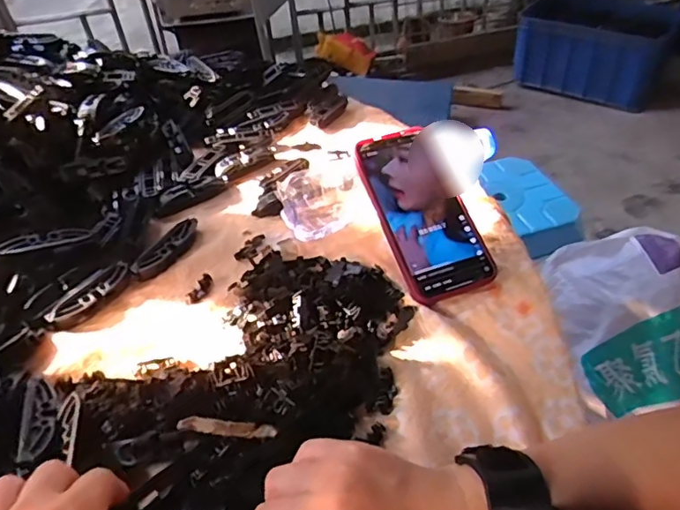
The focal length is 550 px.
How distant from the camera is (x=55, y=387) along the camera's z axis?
40.0 cm

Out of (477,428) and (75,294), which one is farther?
(75,294)

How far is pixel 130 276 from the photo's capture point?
481mm

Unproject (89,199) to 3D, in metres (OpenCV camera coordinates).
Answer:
(-0.237, -0.053, 0.538)

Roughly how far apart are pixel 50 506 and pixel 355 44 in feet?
8.488

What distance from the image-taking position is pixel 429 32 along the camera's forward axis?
105.29 inches

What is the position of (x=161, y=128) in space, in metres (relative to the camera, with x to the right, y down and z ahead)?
(-0.201, -0.144, 0.636)

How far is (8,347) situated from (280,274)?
204 millimetres

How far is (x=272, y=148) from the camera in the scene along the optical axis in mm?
628

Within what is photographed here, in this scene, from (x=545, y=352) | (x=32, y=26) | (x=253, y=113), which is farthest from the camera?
(x=32, y=26)

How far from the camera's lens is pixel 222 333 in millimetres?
427

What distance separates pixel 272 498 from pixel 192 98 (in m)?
0.516

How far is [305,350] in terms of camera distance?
0.384 metres

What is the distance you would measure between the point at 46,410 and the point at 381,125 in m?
0.454

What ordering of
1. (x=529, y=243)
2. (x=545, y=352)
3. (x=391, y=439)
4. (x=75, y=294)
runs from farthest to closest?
(x=529, y=243) → (x=75, y=294) → (x=545, y=352) → (x=391, y=439)

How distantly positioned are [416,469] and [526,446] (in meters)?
0.091

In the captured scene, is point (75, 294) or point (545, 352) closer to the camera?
point (545, 352)

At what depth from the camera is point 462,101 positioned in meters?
2.426

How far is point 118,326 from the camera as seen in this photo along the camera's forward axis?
450 millimetres

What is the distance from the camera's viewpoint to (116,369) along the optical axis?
41.1cm

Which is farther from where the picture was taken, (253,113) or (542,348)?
(253,113)

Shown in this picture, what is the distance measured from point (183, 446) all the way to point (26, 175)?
32.2cm

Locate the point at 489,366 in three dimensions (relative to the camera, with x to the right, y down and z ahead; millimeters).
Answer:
(107, 79, 385)
